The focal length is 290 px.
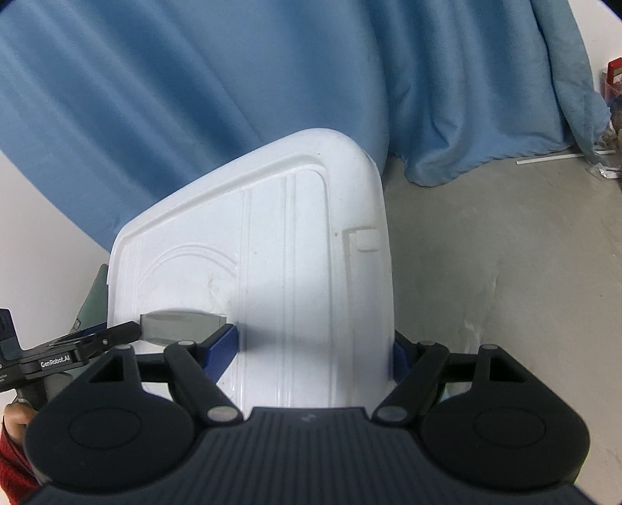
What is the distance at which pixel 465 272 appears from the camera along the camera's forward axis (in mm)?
387

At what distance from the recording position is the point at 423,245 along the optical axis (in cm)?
45.0

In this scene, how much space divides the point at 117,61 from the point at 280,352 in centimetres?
65.8

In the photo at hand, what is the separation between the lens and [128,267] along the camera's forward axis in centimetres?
23.7

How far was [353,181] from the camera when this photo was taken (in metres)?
0.130

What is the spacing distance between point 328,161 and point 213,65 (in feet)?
1.553

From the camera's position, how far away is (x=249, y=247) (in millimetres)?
157

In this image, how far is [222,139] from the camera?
0.608 m

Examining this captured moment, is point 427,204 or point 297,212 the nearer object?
point 297,212

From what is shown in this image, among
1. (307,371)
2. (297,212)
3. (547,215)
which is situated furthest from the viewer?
(547,215)

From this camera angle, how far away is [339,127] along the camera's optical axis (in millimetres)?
444

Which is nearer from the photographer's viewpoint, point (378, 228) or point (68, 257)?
point (378, 228)

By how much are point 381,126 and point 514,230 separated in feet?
0.961

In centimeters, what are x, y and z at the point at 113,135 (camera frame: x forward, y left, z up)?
(55.3, 50.1, 32.2)

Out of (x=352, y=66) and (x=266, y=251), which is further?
(x=352, y=66)

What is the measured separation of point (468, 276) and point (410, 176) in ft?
0.828

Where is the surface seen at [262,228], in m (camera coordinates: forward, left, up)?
(0.155, 0.026, 0.019)

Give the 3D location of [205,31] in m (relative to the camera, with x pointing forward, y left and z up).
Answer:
(0.361, 0.187, 0.409)

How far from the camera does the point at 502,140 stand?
455mm

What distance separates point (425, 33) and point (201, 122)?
0.496m

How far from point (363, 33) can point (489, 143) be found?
333mm

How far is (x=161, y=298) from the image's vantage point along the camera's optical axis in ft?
0.641

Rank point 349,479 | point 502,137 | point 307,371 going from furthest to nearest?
point 502,137 → point 307,371 → point 349,479
